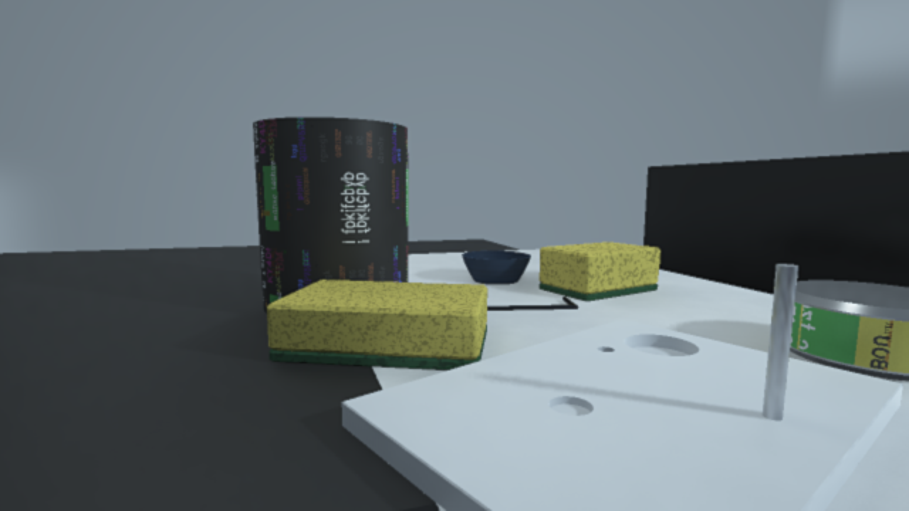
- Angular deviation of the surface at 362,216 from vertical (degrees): 0
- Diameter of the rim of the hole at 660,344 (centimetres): 3.7
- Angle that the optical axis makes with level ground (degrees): 8
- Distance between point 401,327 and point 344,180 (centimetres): 12.4
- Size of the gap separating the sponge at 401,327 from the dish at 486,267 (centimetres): 14.1
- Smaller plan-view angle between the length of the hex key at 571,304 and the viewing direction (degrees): 85
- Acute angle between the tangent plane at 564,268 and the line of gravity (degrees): 0
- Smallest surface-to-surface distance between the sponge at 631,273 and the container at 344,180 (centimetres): 12.3
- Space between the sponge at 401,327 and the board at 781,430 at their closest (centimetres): 0.9
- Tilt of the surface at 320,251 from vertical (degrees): 0
